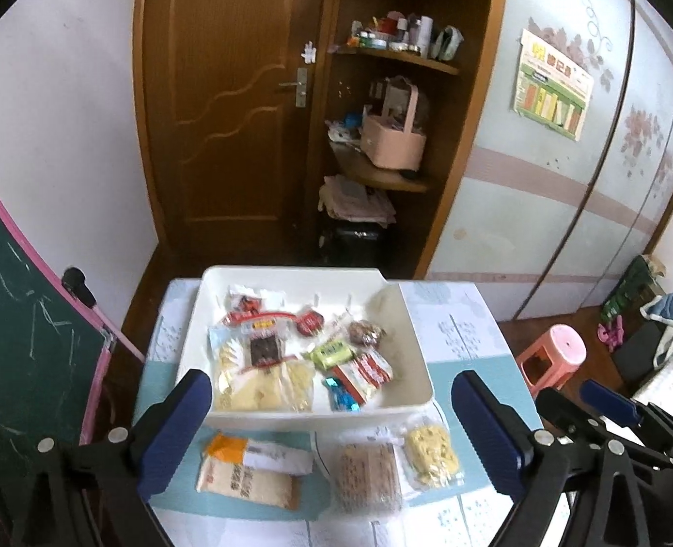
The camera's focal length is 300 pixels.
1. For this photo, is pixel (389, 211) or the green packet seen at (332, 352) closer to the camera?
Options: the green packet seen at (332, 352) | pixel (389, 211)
the green packet seen at (332, 352)
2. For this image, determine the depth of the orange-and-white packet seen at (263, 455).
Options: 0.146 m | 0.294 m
0.294 m
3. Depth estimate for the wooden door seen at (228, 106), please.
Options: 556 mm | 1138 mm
1138 mm
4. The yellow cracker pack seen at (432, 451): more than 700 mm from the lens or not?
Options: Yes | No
No
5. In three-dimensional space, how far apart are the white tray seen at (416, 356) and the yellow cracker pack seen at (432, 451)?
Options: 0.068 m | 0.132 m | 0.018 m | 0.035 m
0.132 m
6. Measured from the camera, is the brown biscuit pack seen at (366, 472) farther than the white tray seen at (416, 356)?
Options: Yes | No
No
